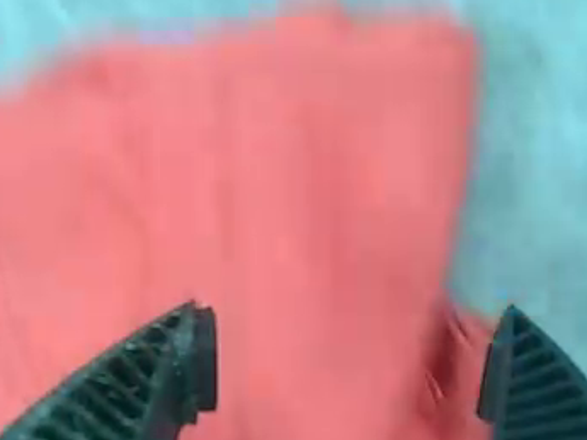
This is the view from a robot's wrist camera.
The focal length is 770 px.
How far off is the surface at (240, 99) from whoever took this picture in cm? 19.9cm.
I'd like the distance from the camera to the red shirt located at (227, 167). I need it in cm. Roughly 19.9cm.
What's the distance from my viewpoint to the surface at (281, 5) in cm? That's 19.8cm.
How far into the scene is the surface at (511, 29), counting from the camera in cm? Approximately 20.3cm.
How far does the camera sit from the surface at (376, 371) in cm? Around 19.6cm.
Compute the depth of the surface at (441, 408) in camera coordinates. I need it in cm. Looks like 20.1cm.
Guess how far the surface at (582, 162) is from the lens. I need it in cm. I'd estimate 20.8cm.
